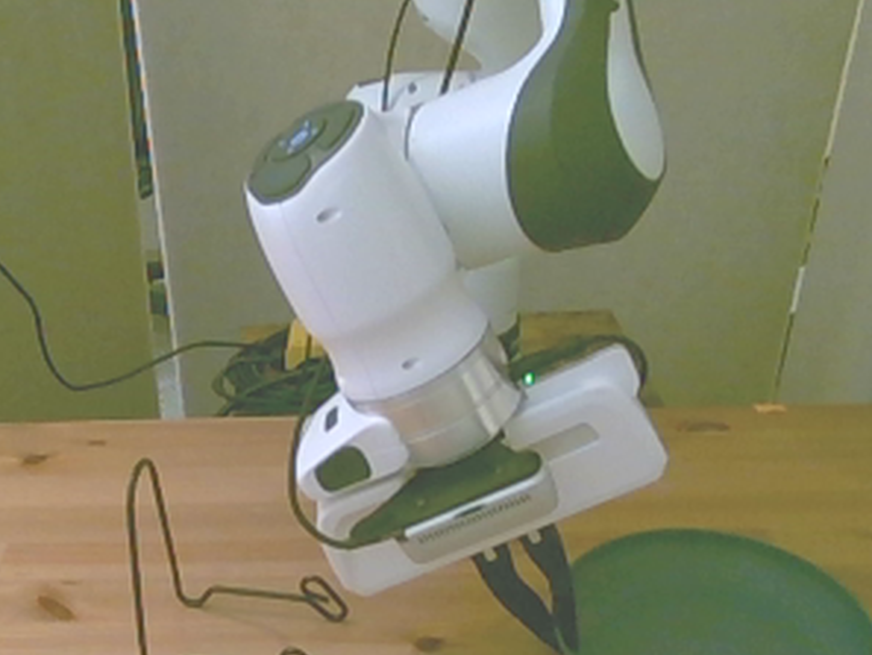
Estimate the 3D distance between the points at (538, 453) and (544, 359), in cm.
5.2
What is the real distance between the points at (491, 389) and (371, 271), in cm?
9.5
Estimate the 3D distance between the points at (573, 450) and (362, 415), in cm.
11.8
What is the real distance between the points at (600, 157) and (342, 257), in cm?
13.1
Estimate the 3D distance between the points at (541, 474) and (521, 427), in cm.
3.2
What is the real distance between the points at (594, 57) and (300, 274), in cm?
17.5
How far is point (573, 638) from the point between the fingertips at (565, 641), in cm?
1.6
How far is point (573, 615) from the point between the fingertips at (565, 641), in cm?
3.1
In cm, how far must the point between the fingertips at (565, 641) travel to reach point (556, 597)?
4.5
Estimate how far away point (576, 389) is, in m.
0.608
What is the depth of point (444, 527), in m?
0.658
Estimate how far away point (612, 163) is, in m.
0.551
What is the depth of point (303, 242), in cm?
55.2
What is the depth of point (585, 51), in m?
0.557
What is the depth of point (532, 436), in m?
0.624
